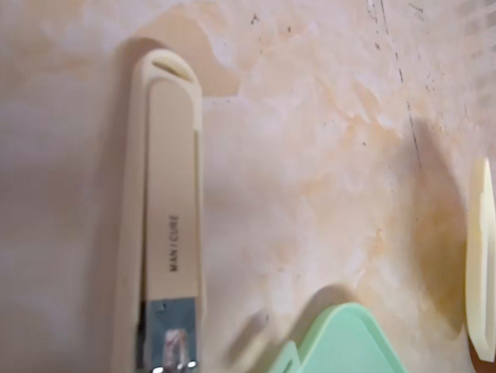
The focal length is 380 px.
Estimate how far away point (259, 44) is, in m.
0.141
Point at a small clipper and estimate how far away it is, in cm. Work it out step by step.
Location: (159, 250)
Endpoints: (120, 227), (200, 233)
Apparent size = √((200 - 120)² + (233 - 227)²) = 80 px
Physical size ≈ 2.0 cm
Distance from the camera = focal length · physical size / apparent size = 380 · 2.0 / 80 = 9.5 cm
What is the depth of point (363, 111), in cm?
19.6
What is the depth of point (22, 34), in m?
0.083
